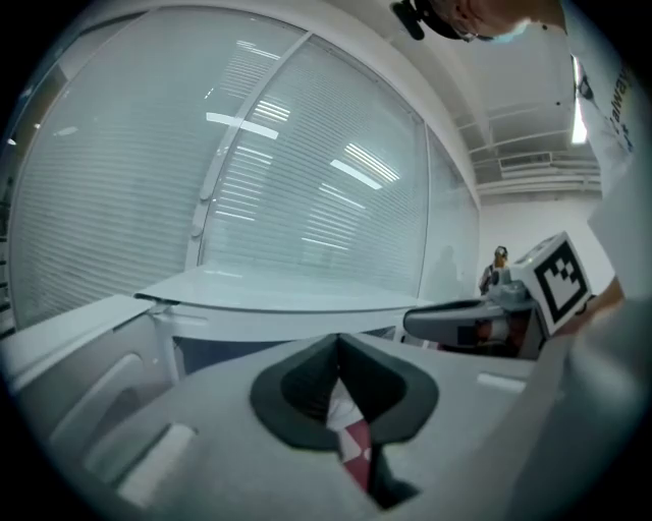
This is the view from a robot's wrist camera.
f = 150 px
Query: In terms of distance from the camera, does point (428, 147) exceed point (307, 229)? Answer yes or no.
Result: yes
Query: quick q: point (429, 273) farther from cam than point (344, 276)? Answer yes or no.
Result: yes
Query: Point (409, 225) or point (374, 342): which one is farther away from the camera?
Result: point (409, 225)
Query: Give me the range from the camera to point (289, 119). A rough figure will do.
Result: 45 cm
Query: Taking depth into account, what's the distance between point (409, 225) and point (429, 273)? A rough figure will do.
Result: 45 cm
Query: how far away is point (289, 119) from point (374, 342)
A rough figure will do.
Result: 71 cm
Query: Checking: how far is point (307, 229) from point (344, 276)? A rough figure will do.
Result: 24 cm
